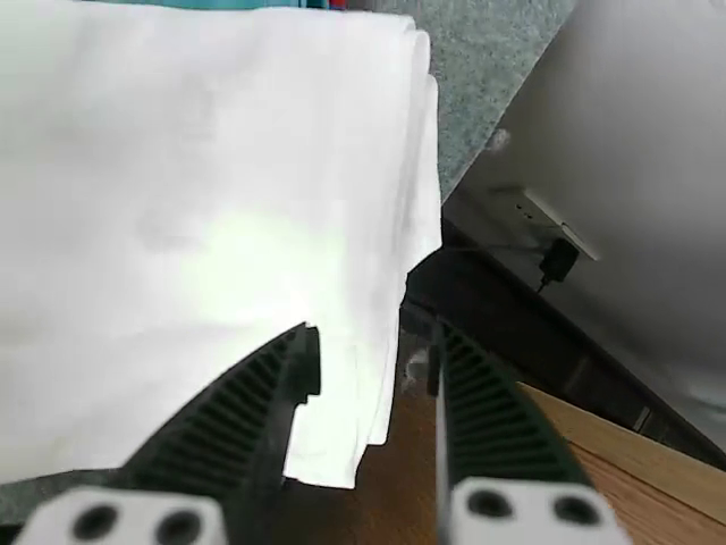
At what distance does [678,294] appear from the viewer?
2.044 ft

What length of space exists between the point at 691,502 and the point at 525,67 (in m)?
0.195

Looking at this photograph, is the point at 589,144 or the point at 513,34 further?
the point at 589,144

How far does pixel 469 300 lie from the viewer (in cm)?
110.1

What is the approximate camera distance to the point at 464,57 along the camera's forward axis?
0.789 ft

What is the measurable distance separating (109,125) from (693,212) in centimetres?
49.1

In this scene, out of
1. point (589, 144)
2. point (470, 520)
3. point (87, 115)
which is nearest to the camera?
point (470, 520)

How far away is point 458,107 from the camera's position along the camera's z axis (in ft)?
0.808

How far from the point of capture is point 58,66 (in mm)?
173

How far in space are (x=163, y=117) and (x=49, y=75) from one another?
0.039m

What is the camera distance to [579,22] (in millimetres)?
371

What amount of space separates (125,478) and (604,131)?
481mm

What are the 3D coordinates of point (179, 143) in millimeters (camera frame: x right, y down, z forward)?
(-63, -43, 183)

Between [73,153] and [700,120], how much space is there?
1.338ft

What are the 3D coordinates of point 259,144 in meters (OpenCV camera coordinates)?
(-0.035, -0.043, 0.183)

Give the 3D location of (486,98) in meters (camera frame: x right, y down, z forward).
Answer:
(0.062, -0.080, 0.247)

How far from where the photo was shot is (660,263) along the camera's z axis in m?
0.591

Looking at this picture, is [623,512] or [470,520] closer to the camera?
[470,520]

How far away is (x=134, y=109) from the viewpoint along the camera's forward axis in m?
0.178

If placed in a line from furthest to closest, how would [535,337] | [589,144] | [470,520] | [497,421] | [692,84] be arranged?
[535,337] > [589,144] > [692,84] > [497,421] > [470,520]

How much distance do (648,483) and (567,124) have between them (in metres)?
0.365

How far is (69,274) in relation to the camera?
185 mm

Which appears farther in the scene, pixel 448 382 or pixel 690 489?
pixel 690 489
